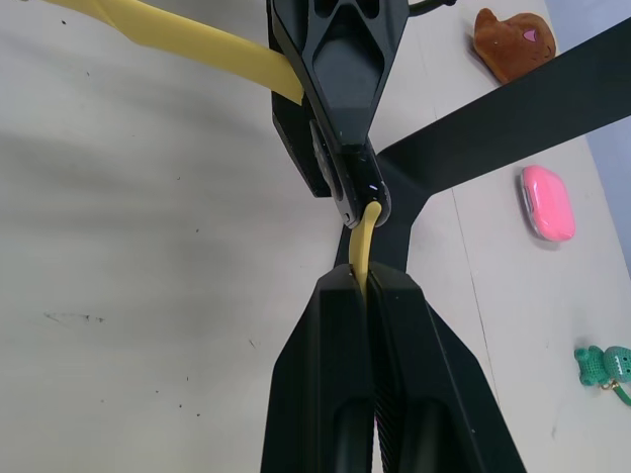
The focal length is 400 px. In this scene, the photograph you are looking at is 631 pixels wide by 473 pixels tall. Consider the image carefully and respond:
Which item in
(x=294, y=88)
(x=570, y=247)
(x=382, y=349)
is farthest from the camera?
(x=570, y=247)

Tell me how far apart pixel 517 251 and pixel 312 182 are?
0.282 metres

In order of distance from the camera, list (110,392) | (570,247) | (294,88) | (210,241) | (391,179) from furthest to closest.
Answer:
1. (570,247)
2. (391,179)
3. (210,241)
4. (110,392)
5. (294,88)

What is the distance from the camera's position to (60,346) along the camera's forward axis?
0.133 meters

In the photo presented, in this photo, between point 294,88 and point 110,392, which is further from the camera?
point 110,392

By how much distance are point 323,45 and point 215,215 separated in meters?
0.110

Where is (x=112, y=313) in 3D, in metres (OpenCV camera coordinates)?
(-0.074, 0.028, 0.145)

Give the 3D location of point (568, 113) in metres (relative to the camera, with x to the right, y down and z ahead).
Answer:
(0.115, -0.056, 0.179)

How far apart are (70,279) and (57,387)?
0.036m

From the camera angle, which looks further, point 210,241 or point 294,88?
point 210,241

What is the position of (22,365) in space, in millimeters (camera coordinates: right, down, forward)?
(-93, 41, 125)

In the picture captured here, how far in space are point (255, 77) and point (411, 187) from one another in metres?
0.180

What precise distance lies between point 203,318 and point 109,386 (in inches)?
1.62

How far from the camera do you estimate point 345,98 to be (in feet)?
0.298

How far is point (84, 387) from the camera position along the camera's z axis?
0.134 m

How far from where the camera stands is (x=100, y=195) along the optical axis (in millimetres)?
153

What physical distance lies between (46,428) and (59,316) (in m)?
0.034

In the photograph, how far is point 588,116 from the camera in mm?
176

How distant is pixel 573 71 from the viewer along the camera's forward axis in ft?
0.534

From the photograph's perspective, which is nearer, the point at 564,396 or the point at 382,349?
the point at 382,349

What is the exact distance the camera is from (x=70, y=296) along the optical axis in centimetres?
13.8

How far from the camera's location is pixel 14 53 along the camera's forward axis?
5.83 inches

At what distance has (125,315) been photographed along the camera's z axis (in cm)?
14.7
